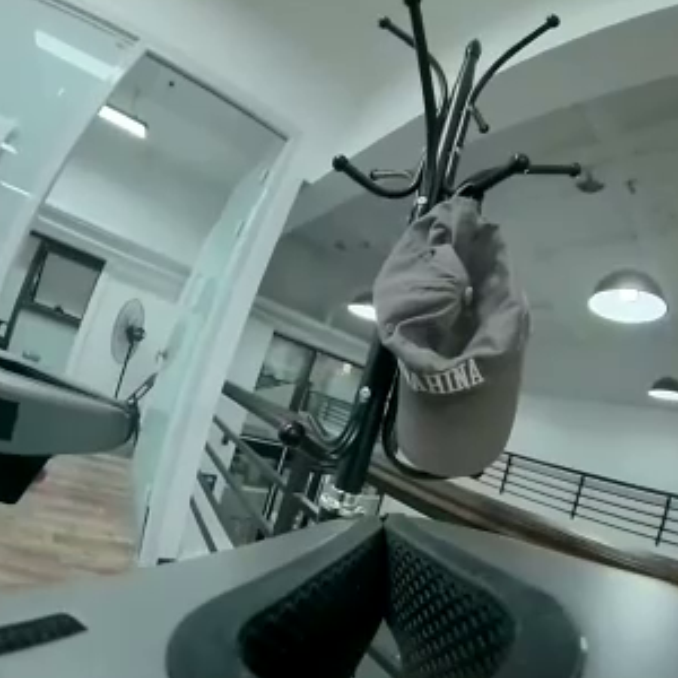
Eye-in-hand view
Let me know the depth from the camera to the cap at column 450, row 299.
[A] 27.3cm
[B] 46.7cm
[A] 27.3cm
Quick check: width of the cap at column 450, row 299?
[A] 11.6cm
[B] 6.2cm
[A] 11.6cm
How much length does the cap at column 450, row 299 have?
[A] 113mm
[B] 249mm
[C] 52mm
[B] 249mm
